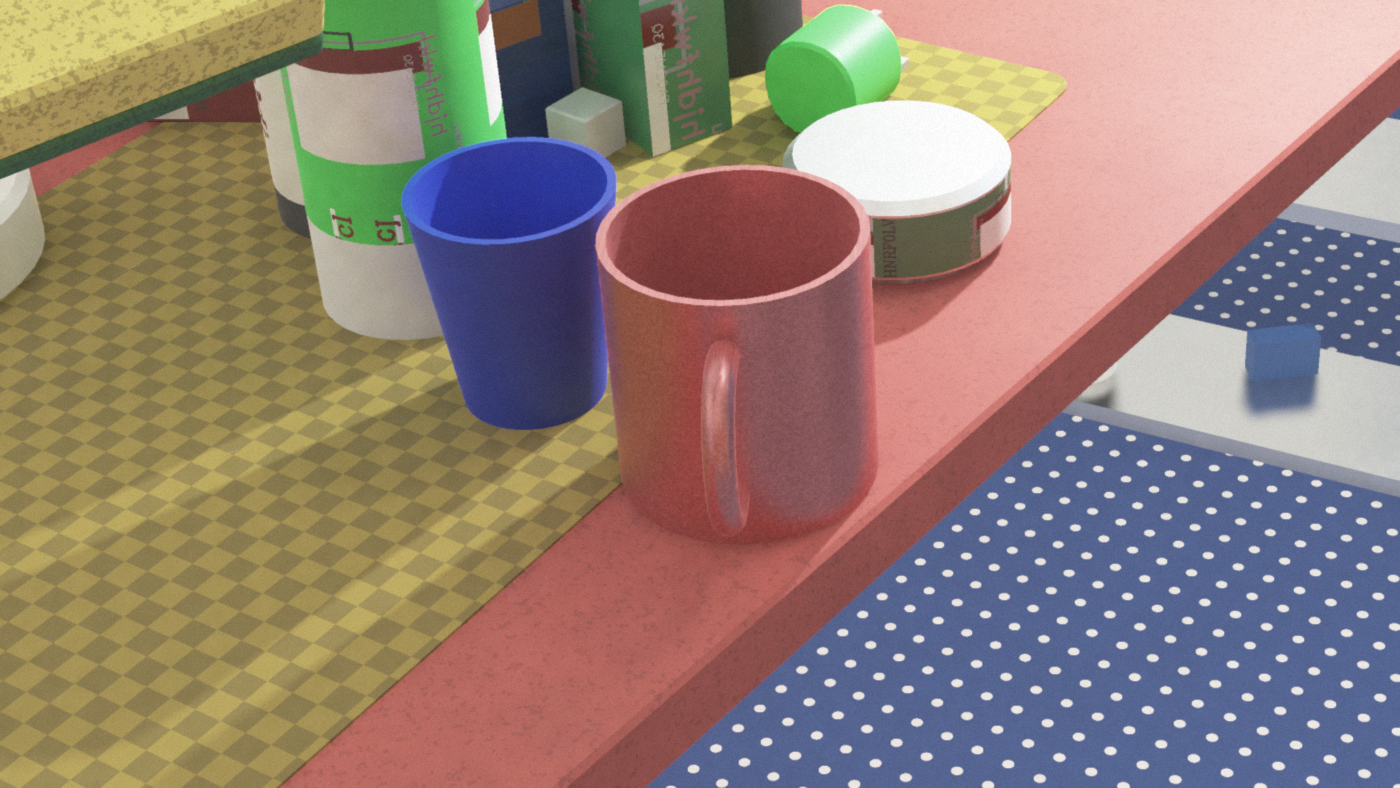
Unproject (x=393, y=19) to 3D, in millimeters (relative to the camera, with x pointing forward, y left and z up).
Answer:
(825, 103, 125)

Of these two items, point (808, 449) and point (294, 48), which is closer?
point (294, 48)

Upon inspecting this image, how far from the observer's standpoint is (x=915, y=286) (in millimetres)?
903

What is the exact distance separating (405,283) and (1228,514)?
1375mm

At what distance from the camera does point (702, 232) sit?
2.657 ft

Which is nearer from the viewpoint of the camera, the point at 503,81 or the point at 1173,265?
the point at 1173,265

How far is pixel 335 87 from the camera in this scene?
0.840m

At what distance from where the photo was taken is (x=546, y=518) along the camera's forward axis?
0.799m

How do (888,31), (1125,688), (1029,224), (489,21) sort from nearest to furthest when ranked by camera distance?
(489,21) → (1029,224) → (888,31) → (1125,688)

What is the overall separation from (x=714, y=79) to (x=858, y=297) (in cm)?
26.1

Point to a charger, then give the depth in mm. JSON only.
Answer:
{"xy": [833, 66], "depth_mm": 972}

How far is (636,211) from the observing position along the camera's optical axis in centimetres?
79.0

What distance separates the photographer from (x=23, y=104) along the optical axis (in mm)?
512

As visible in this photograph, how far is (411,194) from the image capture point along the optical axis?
81.9 cm

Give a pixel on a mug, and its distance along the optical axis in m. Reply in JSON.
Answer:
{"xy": [741, 351], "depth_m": 0.740}

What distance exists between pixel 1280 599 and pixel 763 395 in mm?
1370

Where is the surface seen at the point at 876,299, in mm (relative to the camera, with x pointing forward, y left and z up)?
(897, -64, 34)

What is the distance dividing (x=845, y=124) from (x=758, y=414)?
0.214 meters

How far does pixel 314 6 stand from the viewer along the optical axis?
542 mm
